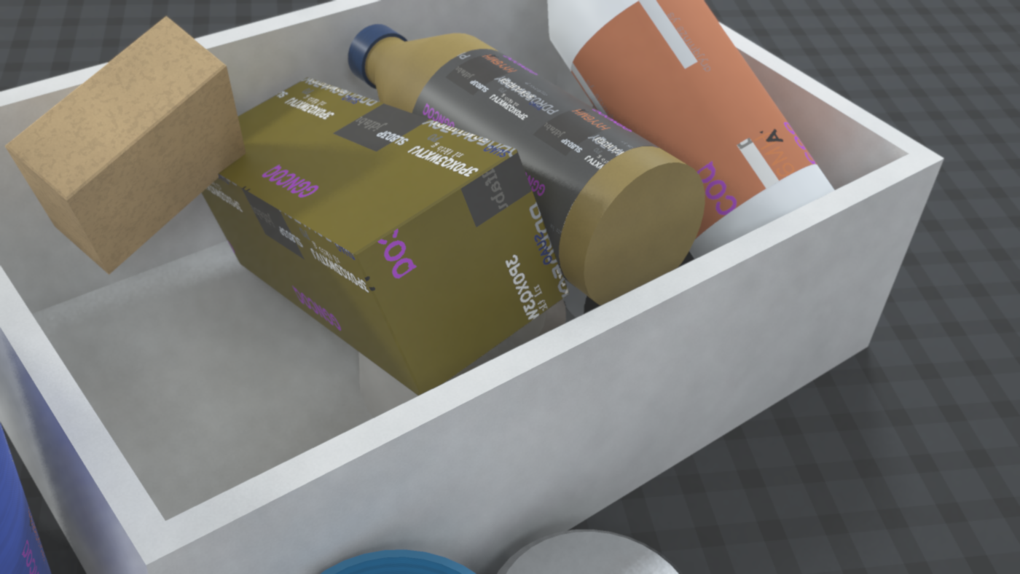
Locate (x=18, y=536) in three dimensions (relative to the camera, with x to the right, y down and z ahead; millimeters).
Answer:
(-148, 75, 341)

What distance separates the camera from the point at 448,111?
1.595 ft

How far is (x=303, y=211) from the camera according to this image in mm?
440

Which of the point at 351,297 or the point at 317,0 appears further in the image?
the point at 317,0

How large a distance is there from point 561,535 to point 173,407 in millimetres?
195

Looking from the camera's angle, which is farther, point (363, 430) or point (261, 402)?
point (261, 402)

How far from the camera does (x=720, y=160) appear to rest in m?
0.493

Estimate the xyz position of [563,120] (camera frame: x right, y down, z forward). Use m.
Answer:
(0.022, -0.067, 0.458)

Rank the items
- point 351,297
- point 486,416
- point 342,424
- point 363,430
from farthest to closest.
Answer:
point 342,424, point 351,297, point 486,416, point 363,430

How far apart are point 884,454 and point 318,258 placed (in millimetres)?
284

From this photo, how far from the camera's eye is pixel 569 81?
0.694m

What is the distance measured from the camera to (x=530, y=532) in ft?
1.533

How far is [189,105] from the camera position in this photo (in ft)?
1.453

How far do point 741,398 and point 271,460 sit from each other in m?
0.216

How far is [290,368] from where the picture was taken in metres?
0.544

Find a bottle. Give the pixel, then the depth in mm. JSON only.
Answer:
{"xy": [565, 148], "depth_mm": 447}

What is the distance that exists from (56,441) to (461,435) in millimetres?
136

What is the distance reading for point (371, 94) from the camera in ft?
2.015
